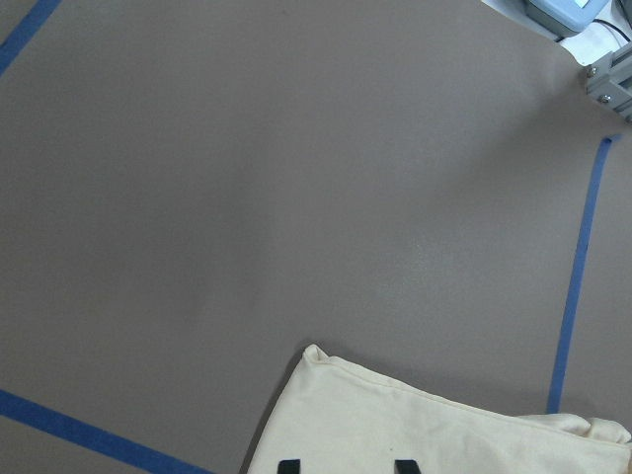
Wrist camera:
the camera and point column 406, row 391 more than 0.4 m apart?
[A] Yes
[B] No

[B]

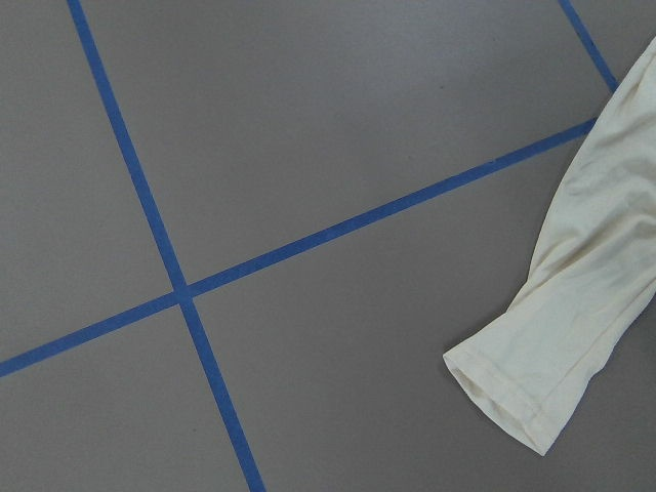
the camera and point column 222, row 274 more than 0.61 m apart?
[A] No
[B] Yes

[A]

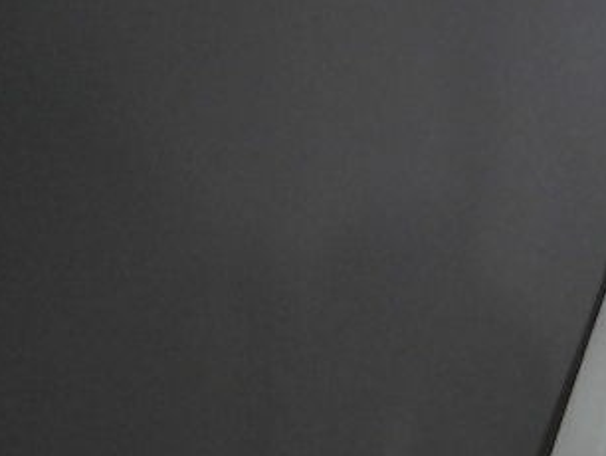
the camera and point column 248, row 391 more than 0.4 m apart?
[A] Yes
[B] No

[B]

